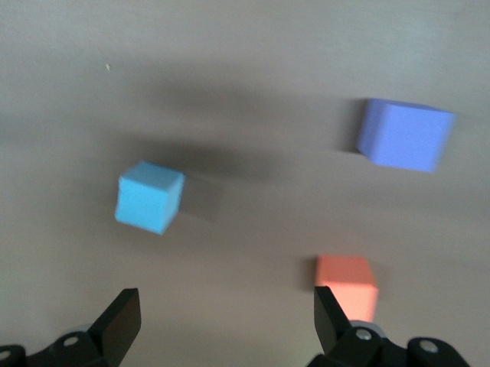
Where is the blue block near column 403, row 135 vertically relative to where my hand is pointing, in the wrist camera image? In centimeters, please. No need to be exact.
up by 9 cm
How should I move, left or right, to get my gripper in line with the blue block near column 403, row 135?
right
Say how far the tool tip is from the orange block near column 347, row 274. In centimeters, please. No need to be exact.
27 cm
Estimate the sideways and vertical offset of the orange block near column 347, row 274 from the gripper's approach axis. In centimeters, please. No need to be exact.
right by 15 cm and down by 8 cm
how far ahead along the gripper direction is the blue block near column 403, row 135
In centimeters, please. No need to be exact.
13 cm
